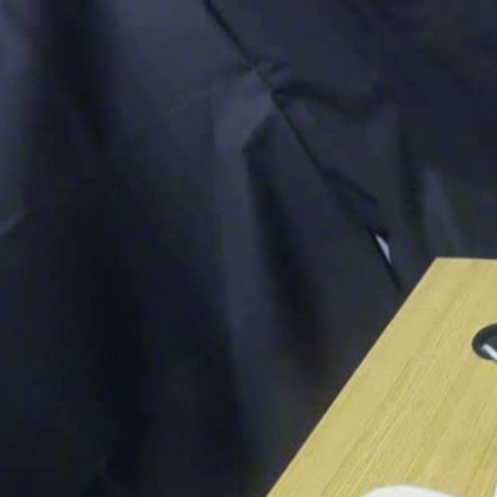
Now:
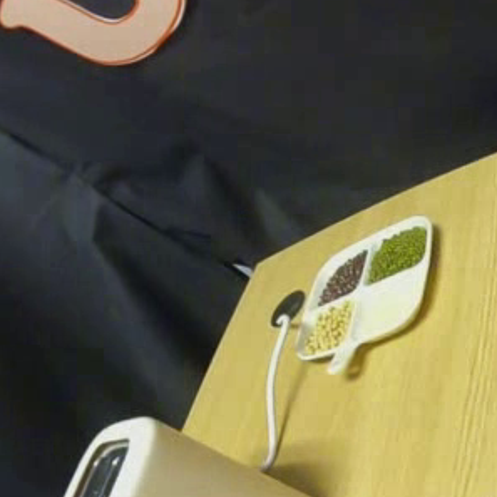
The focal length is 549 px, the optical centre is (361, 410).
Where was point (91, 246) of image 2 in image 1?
[236, 155]
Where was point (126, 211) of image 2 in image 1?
[294, 133]
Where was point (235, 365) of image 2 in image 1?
[409, 378]
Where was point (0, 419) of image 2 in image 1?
[50, 321]
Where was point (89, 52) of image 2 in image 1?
out of view
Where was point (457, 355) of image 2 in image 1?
out of view
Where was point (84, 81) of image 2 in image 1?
out of view
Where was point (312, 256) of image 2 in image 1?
out of view
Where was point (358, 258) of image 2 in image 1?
out of view
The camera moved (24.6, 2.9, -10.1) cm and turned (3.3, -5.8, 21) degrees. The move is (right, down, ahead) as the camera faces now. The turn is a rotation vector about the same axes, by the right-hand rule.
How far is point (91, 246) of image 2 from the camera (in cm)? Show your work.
Same point in image 1: (236, 155)
Lens distortion: too large to triangulate
Depth ≈ 86.8 cm
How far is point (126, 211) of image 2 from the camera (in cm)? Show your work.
Same point in image 1: (294, 133)
Lens distortion: too large to triangulate
Depth ≈ 88.5 cm
